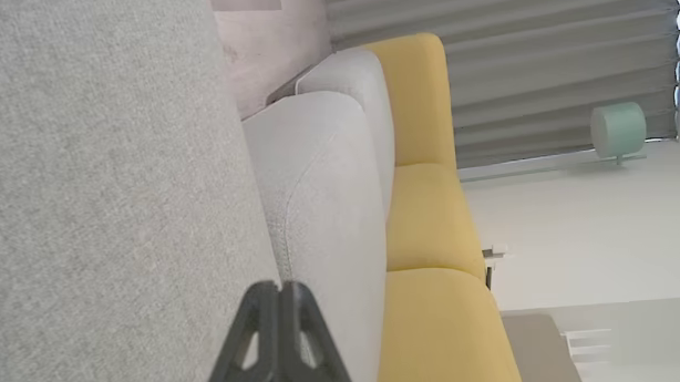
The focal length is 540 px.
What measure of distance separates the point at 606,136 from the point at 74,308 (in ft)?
11.199

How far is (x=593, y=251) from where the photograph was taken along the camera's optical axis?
7.773 ft

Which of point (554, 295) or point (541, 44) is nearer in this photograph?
point (554, 295)

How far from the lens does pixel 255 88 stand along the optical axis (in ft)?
5.866

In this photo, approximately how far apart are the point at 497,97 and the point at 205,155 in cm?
359.7

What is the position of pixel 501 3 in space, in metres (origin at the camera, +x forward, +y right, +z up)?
(3.515, 0.950, 1.112)

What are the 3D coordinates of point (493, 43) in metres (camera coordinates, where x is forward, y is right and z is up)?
(3.589, 0.930, 0.898)

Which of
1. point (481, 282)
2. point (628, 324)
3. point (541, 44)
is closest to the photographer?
point (481, 282)

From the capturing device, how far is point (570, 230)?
8.549 ft

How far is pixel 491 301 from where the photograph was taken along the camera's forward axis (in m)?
1.616

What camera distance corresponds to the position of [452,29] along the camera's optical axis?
11.758 ft

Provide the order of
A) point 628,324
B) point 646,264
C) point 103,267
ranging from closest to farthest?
point 103,267, point 628,324, point 646,264

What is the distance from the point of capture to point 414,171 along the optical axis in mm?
2774

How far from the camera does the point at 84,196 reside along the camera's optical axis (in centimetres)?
19.2

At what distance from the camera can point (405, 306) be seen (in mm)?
1535

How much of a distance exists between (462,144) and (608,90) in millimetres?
914

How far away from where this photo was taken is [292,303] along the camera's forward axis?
0.089 metres

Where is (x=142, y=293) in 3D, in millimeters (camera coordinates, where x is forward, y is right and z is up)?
(217, -83, -43)

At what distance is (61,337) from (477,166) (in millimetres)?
3825

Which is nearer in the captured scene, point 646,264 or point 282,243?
point 282,243

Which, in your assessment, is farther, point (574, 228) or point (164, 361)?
point (574, 228)

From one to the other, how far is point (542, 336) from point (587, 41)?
7.586 ft

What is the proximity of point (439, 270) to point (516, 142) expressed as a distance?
226.6 cm
